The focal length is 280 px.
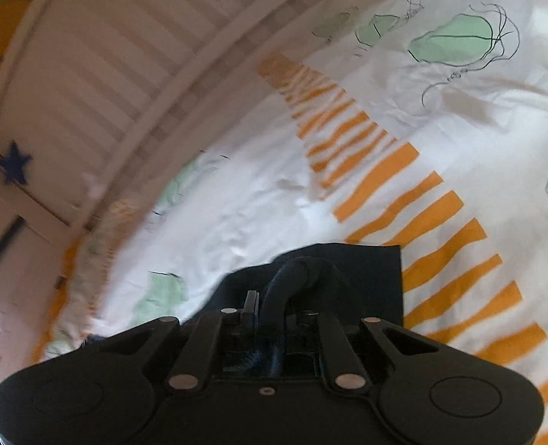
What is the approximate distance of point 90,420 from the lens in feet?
0.116

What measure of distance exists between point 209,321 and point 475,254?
0.159 metres

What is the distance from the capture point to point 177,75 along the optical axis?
2.976 feet

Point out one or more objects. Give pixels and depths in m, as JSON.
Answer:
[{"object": "dark garment", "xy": [371, 277], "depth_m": 0.187}]

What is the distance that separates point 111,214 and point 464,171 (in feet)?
4.275

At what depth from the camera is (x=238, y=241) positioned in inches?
14.76

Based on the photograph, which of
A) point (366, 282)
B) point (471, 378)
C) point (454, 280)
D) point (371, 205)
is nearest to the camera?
point (471, 378)

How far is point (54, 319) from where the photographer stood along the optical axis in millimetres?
877

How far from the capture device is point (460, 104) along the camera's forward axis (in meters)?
0.197

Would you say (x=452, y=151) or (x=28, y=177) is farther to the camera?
(x=28, y=177)

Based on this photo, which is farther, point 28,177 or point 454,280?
point 28,177

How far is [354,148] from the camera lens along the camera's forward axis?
0.305m

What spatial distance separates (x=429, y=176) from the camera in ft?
0.661

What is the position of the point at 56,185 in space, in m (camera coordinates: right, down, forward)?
(-1.118, -0.202, 1.132)

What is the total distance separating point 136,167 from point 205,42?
0.613 metres

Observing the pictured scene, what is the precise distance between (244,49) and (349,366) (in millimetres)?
1072

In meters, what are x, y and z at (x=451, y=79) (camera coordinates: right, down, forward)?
(0.196, -0.159, 0.238)

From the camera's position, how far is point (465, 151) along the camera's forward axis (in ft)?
0.590
